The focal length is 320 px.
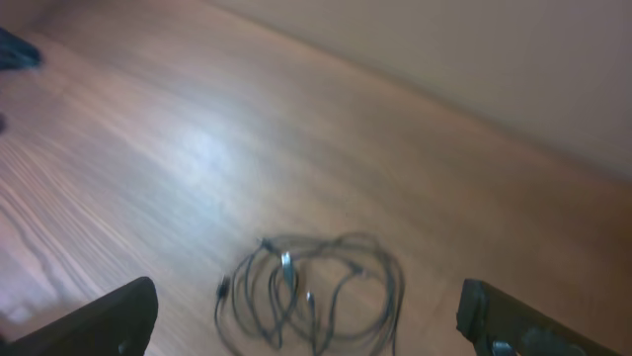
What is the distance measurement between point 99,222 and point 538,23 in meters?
0.74

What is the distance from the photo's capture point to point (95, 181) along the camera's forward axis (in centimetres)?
59.7

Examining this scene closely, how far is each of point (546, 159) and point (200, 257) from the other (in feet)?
2.00

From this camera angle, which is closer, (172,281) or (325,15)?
(172,281)

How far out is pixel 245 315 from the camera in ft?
1.58

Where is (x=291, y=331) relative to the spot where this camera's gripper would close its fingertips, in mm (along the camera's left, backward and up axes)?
(31, -375, -192)

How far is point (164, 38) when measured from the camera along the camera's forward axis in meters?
0.74

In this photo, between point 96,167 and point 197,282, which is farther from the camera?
point 96,167

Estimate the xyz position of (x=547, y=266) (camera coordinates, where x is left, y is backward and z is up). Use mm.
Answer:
(-355, -479, -135)

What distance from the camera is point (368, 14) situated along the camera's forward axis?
21.87 inches

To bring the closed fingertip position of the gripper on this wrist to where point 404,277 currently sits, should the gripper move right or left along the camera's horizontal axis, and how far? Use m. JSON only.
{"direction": "right", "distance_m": 0.140}

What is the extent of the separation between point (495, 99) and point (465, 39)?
0.12m

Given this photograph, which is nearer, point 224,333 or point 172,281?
point 224,333

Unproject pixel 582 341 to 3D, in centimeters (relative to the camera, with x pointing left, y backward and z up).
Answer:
(-5.1, -6.0, -3.1)

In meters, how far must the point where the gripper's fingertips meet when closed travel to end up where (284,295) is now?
0.42

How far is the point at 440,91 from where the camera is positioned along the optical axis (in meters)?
0.60

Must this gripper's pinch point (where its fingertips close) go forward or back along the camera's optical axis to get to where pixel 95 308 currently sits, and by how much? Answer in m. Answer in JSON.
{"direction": "back", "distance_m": 0.024}

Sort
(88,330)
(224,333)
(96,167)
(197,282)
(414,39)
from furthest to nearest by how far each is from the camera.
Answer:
(96,167), (414,39), (197,282), (224,333), (88,330)

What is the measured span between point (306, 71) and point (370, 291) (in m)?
0.44

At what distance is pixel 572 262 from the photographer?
478 millimetres

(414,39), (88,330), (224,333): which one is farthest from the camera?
(414,39)

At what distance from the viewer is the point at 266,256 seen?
20.33 inches

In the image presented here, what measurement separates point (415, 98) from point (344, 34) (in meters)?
0.19

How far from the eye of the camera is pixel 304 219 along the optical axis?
1.762ft

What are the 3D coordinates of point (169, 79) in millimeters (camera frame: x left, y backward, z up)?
(308, -684, 210)

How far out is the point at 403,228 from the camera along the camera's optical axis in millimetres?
518

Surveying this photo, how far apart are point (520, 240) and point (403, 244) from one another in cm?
18.2
